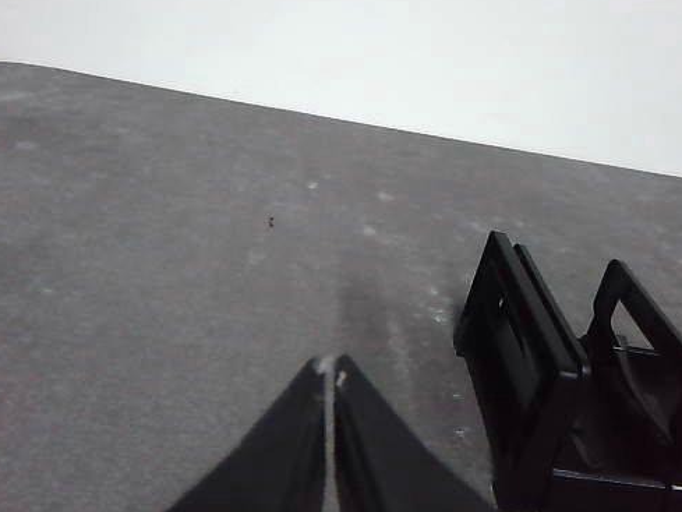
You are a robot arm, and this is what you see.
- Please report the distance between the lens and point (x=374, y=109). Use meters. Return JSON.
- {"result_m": 0.710}
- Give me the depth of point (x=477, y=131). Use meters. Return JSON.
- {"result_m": 0.722}
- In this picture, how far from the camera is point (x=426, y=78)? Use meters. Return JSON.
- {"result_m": 0.691}
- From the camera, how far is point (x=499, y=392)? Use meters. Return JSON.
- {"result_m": 0.315}
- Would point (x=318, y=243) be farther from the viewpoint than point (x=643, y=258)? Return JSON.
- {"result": false}
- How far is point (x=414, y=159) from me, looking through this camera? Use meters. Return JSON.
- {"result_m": 0.644}
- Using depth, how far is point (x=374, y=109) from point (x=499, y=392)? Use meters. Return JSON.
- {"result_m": 0.460}
